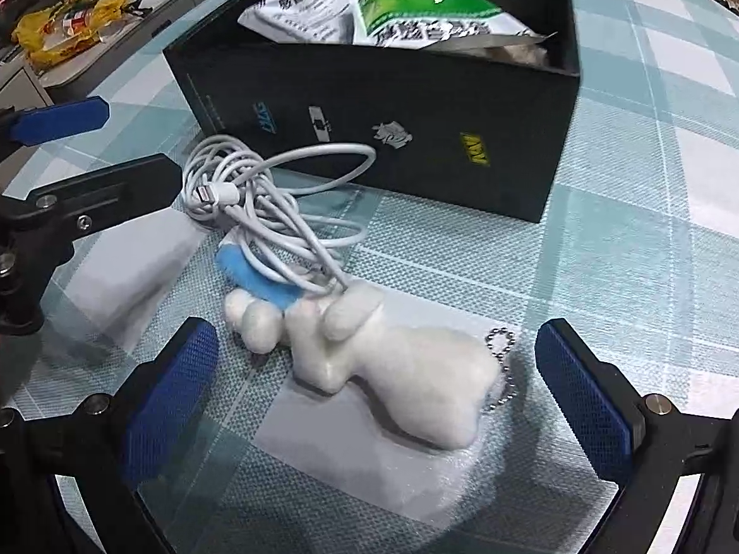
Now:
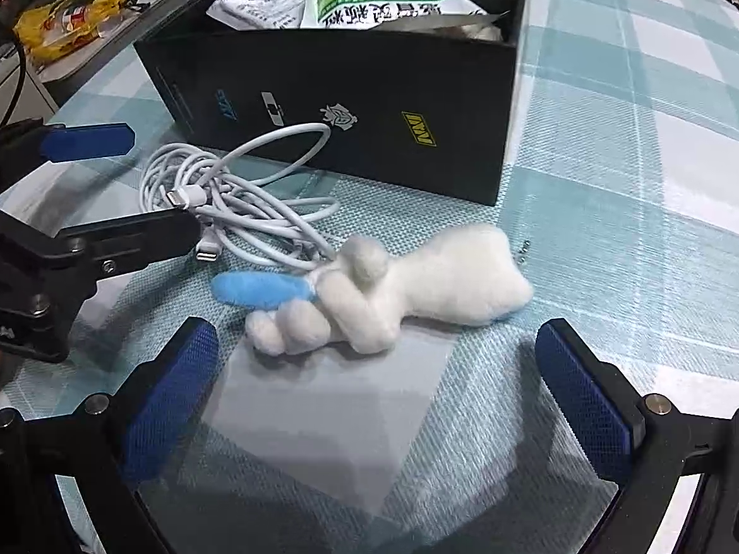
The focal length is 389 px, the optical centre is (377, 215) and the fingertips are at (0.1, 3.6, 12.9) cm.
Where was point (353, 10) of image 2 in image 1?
[405, 26]
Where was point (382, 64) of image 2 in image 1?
[441, 84]
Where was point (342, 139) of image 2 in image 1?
[392, 157]
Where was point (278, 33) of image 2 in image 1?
[328, 48]
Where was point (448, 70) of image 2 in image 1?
[509, 94]
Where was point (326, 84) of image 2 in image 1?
[380, 102]
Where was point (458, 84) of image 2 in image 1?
[521, 108]
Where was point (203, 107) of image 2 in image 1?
[239, 119]
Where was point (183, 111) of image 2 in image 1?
[214, 121]
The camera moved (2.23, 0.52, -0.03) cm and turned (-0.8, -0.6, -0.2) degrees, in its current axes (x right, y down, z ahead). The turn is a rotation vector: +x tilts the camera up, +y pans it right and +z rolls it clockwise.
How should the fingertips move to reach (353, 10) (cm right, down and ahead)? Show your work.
Match in image 1: (405, 26)
Lens distortion: too large to triangulate
Estimated depth ≈ 14.0 cm
Right of the camera ≈ -1.0 cm
Down from the camera ≈ -8.2 cm
Offset = (right, down, depth) - fingertips = (-1.0, -8.2, 14.0) - (0.1, 3.6, 12.9) = (-1.1, -11.8, 1.1) cm
Between the fingers? no
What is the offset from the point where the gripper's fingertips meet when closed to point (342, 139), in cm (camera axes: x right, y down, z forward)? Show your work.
Match in image 1: (392, 157)
Lens distortion: small
Corrected for the turn = (392, 157) rotated by (0.8, 0.6, 0.2) degrees = (396, 151)
Parallax in x = 396 - 342 = 54 px
Pixels from centre = 396 - 377 = 19 px
Depth = (focal length × move right - pixels from centre × move ahead) / parallax = (389 × 2.23 - 19 × (-0.03)) / 54 = (867.47 - (-0.57)) / 54 = 868.04 / 54 = 16.1 cm
Right of the camera = (x - centre x) × depth / focal length = (342 - 377) × 16.1 / 389 = -1.4 cm
Down from the camera = (y - centre y) × depth / focal length = (139 - 215) × 16.1 / 389 = -3.1 cm
Offset = (right, down, depth) - fingertips = (-1.4, -3.1, 16.1) - (0.1, 3.6, 12.9) = (-1.5, -6.7, 3.2) cm
Between the fingers? no
